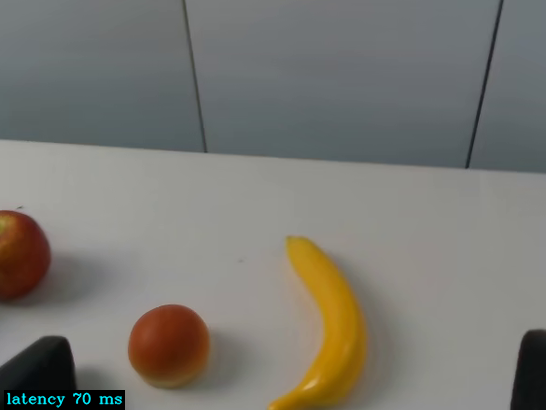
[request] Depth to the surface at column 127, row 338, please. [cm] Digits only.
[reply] 52
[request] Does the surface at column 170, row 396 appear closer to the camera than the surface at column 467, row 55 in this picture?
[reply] yes
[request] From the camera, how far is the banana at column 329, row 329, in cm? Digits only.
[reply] 48
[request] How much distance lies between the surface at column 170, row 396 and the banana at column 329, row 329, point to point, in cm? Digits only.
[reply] 14
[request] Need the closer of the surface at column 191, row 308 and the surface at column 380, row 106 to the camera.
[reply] surface at column 191, row 308
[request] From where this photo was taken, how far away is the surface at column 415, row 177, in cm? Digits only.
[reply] 69
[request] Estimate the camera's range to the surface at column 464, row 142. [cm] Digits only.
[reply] 76
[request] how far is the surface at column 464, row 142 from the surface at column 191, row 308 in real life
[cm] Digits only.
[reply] 44
